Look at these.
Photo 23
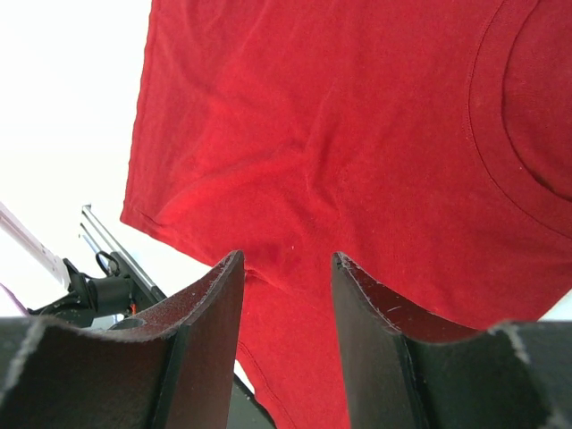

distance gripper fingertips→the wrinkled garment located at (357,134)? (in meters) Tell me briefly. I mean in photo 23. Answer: Looks like 0.179 m.
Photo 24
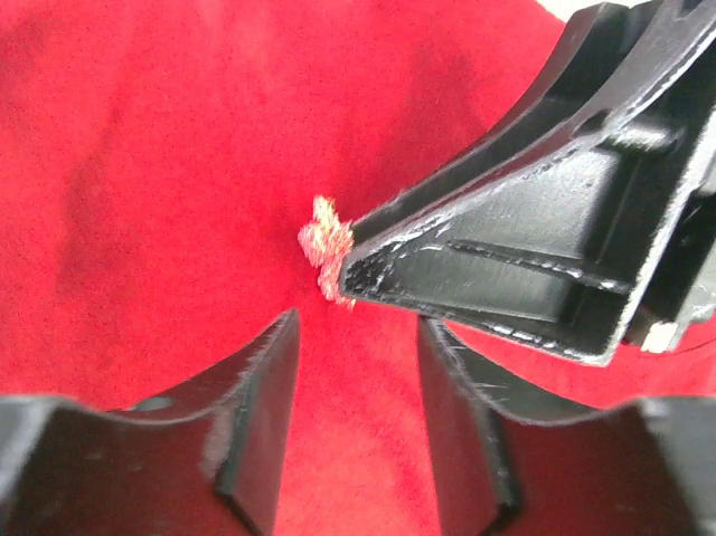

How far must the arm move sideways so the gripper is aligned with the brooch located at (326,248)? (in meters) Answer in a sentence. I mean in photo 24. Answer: I'd say 0.011 m to the left.
